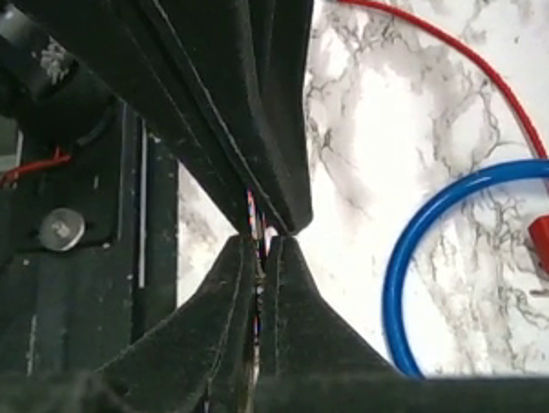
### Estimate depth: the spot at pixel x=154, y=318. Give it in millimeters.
446 millimeters.

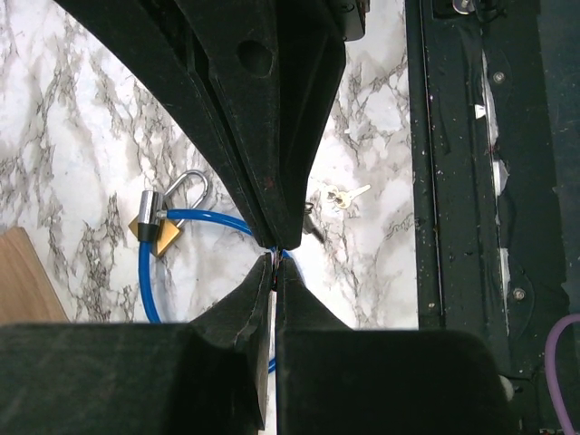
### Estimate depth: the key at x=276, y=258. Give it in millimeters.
139 millimeters.

